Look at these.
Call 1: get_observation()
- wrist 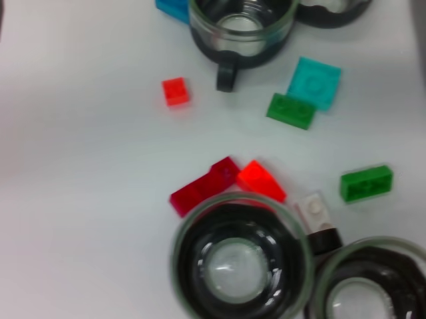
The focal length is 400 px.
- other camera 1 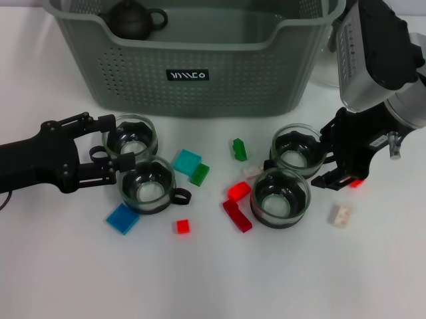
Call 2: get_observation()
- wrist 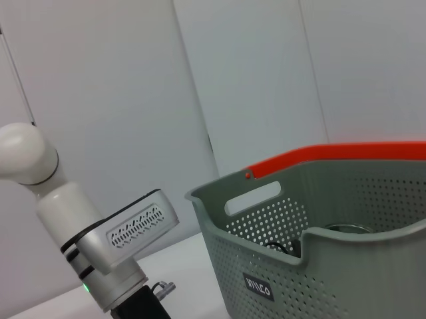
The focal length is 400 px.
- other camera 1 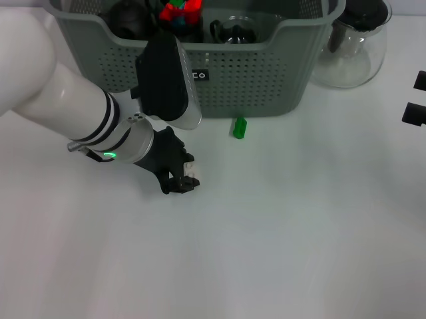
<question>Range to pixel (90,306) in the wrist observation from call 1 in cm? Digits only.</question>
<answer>24.6</answer>
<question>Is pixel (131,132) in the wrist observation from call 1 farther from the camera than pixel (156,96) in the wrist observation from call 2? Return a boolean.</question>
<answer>false</answer>
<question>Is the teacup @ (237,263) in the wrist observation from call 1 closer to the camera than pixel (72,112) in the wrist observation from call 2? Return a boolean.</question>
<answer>true</answer>
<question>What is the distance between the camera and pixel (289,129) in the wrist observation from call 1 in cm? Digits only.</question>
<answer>29.2</answer>
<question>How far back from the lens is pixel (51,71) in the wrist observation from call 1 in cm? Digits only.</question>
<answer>30.6</answer>
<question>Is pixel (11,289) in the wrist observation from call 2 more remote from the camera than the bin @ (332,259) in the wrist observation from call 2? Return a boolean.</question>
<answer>true</answer>
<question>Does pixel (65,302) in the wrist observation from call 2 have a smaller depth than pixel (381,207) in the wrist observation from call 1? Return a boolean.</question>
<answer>false</answer>
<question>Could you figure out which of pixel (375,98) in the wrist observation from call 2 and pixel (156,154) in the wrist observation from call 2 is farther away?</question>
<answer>pixel (156,154) in the wrist observation from call 2</answer>
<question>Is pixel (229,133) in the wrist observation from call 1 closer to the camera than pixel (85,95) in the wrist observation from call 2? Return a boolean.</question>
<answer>true</answer>
